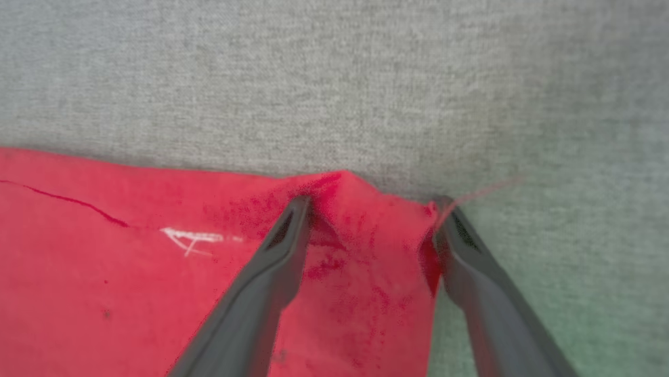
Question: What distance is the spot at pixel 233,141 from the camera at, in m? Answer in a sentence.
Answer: The camera is separated from the spot at pixel 233,141 by 0.110 m.

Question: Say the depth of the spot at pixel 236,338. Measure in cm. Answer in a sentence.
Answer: Measured from the camera, the spot at pixel 236,338 is 6.8 cm away.

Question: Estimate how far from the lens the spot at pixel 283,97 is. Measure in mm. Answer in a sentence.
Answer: The spot at pixel 283,97 is at a depth of 102 mm.

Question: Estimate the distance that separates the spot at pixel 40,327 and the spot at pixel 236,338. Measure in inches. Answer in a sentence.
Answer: The Euclidean distance from the spot at pixel 40,327 to the spot at pixel 236,338 measures 6.2 in.

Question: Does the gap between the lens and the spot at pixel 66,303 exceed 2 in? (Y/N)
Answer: Y

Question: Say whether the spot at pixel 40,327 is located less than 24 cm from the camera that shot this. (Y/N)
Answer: Y

